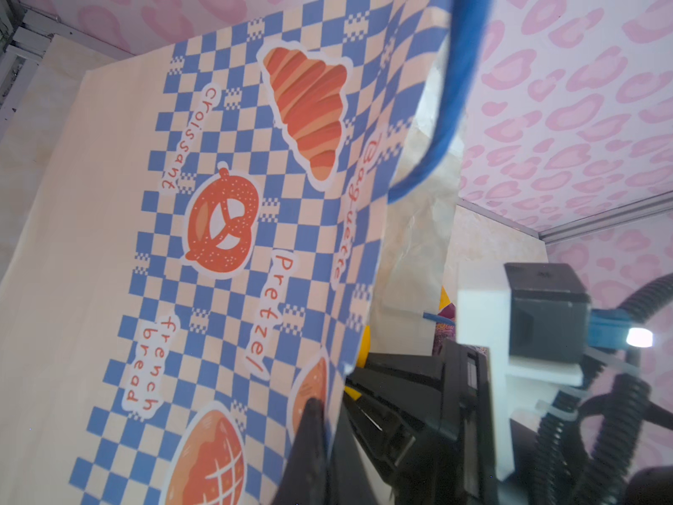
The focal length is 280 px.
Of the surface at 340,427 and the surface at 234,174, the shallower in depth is the surface at 340,427.
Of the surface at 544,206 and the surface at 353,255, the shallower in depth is the surface at 353,255.
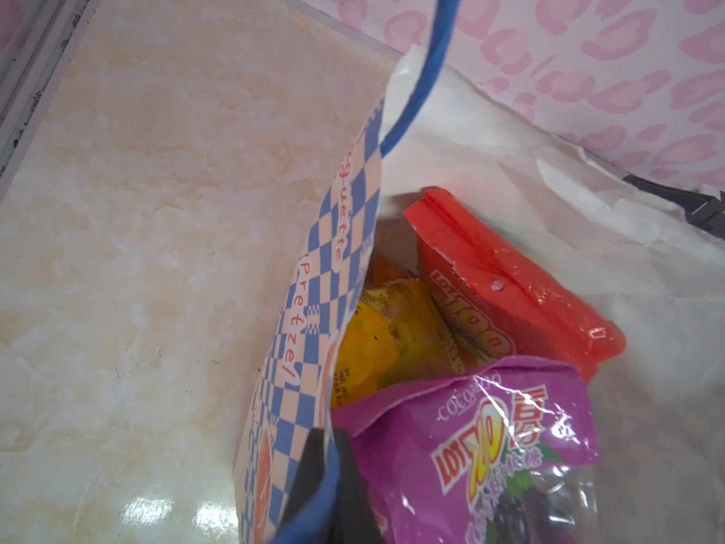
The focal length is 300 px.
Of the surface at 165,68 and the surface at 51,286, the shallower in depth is the surface at 51,286.
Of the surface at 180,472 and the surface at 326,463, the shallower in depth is the surface at 326,463.
